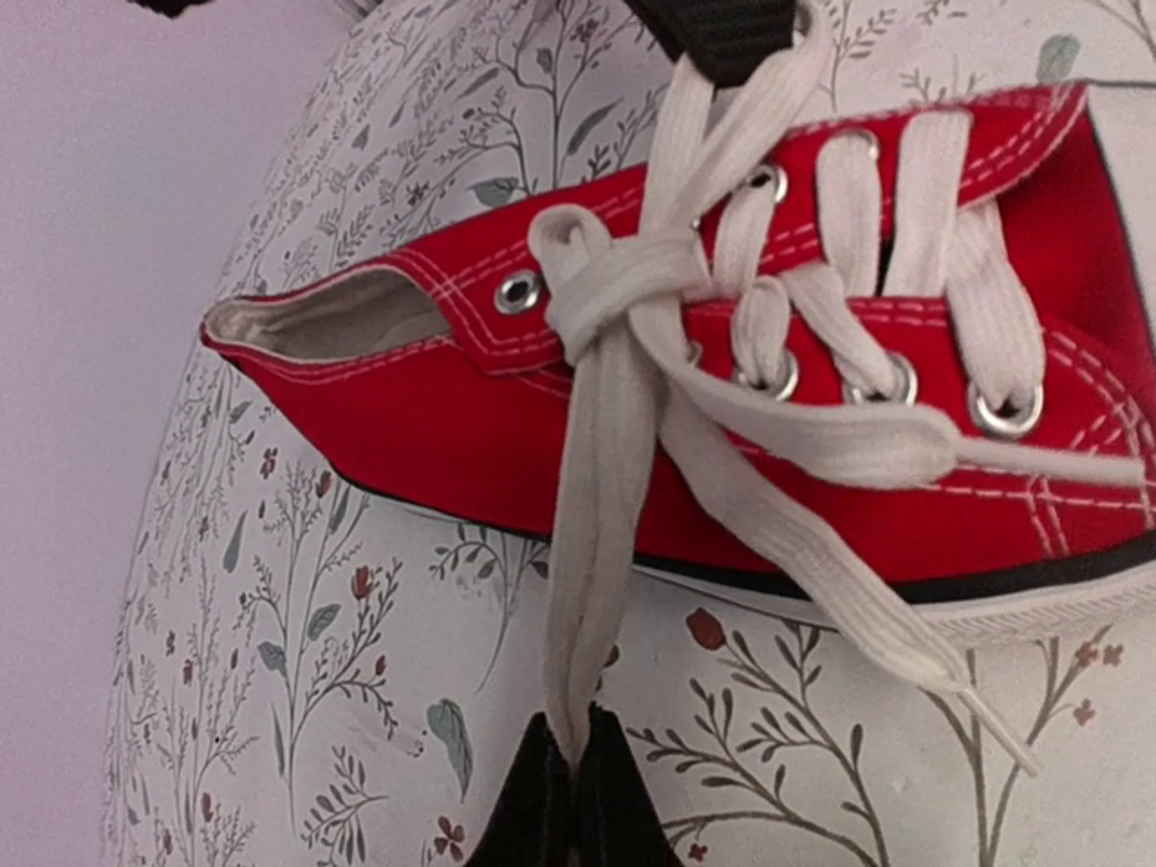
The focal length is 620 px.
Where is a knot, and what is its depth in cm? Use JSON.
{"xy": [600, 275], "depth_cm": 8.7}
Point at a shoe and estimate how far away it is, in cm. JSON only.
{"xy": [873, 326], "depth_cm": 7.2}
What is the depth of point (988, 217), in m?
0.069
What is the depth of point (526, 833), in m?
0.061
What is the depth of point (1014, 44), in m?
0.110
